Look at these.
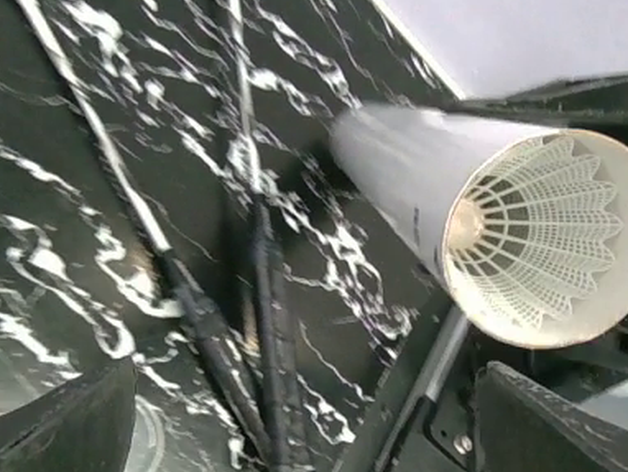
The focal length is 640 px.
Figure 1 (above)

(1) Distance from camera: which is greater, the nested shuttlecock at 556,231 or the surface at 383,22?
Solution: surface at 383,22
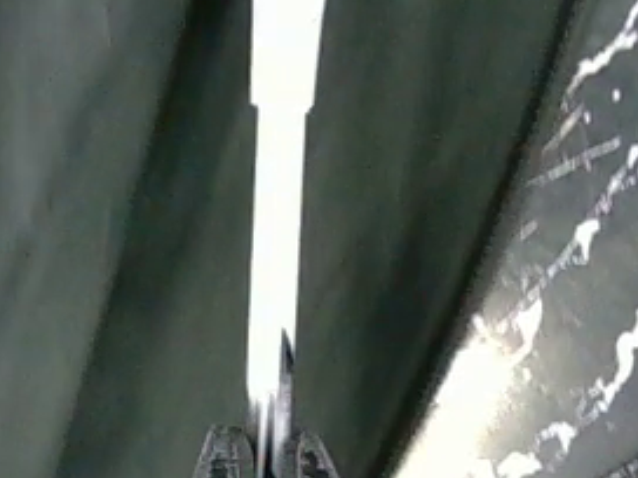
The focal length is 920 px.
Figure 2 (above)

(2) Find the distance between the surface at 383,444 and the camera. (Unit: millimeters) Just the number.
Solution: 315
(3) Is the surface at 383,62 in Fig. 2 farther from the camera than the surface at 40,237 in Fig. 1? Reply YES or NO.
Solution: NO
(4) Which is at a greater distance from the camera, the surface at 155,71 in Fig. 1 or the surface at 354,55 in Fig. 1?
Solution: surface at 354,55 in Fig. 1
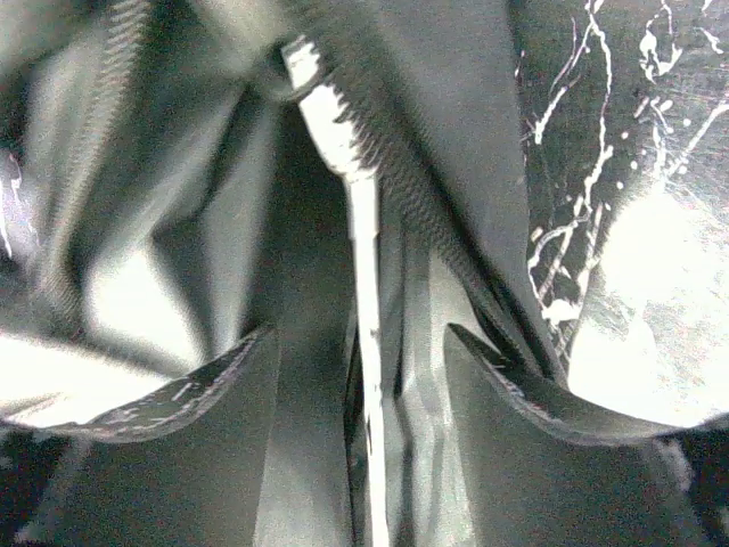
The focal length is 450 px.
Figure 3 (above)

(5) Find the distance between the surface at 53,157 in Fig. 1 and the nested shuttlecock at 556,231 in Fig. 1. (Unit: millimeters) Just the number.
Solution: 340
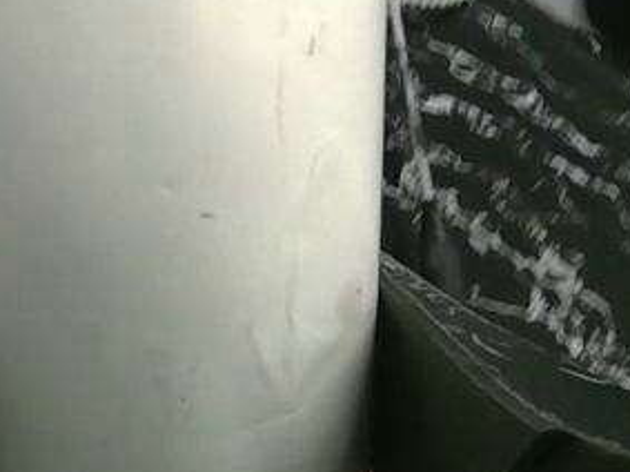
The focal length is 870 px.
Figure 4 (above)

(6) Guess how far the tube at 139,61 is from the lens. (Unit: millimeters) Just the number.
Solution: 89
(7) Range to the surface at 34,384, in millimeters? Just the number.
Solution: 101
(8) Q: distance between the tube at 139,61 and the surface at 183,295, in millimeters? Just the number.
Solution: 27
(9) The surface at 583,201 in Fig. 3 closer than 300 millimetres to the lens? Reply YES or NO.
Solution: YES
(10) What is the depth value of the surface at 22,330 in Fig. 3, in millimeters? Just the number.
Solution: 116
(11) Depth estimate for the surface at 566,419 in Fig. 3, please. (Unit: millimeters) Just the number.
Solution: 72
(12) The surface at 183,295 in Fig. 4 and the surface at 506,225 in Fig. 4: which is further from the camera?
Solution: surface at 506,225 in Fig. 4
